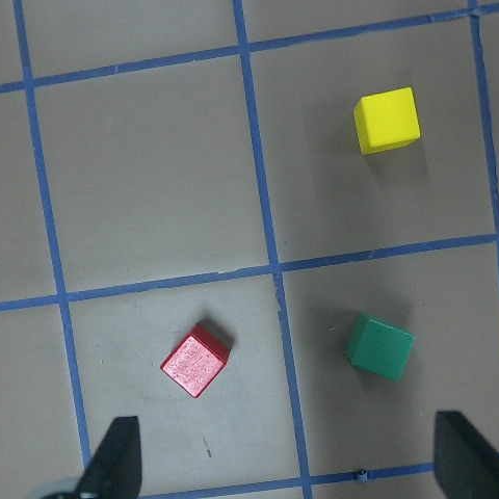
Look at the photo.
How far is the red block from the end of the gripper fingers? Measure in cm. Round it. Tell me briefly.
33 centimeters away.
